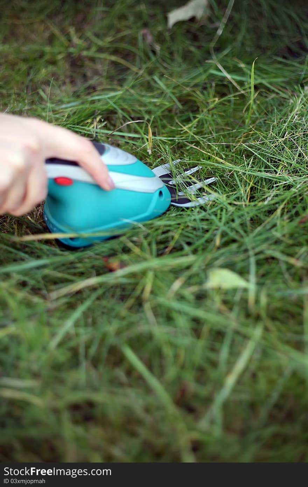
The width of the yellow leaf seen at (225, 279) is 2 centimetres.
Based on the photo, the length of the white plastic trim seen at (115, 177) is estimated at 13 centimetres.
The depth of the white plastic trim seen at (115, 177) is 61 centimetres.
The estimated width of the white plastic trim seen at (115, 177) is 2 centimetres.
